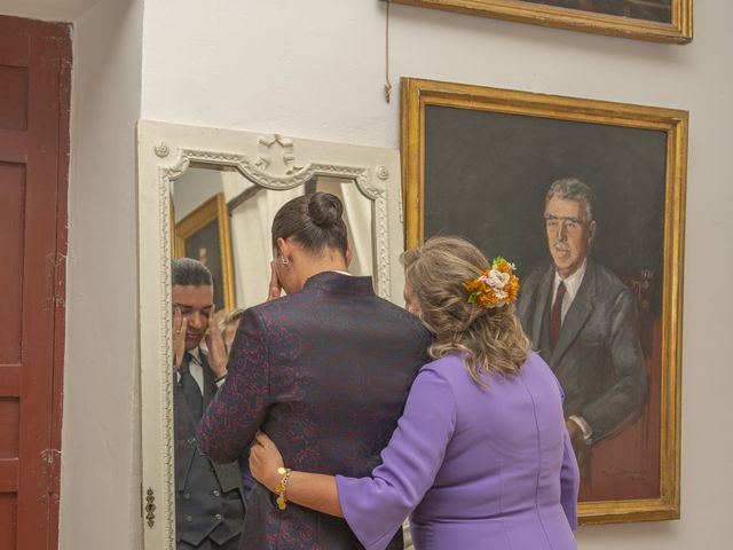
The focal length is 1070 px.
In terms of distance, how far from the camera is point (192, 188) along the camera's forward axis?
3811 millimetres

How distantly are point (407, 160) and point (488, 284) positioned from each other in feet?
4.90

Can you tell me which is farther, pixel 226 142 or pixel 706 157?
pixel 706 157

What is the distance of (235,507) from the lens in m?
3.66

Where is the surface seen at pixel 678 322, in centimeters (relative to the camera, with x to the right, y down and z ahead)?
(140, 21, 482)

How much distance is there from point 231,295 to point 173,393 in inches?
16.1

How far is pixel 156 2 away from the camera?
383 centimetres

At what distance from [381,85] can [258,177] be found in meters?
0.72

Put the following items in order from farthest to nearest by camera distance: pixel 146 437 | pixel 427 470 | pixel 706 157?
1. pixel 706 157
2. pixel 146 437
3. pixel 427 470

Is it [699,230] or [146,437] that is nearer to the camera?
[146,437]

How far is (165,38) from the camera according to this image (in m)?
3.84

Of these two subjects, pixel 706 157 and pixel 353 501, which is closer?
pixel 353 501

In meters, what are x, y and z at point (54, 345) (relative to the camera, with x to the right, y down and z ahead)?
(-1.25, 0.28, 4.29)

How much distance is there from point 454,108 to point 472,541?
2.10 m

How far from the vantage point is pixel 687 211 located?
496 centimetres

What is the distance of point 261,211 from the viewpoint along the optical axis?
3893 mm

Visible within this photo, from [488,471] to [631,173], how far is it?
2349mm

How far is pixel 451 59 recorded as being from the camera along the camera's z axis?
4.45 metres

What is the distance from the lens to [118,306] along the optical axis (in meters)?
3.92

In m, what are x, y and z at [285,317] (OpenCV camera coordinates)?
(-0.21, 0.11, 2.76)

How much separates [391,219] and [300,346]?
149 cm

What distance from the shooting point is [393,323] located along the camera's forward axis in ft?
9.62

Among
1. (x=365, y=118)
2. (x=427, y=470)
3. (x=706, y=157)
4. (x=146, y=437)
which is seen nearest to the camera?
(x=427, y=470)
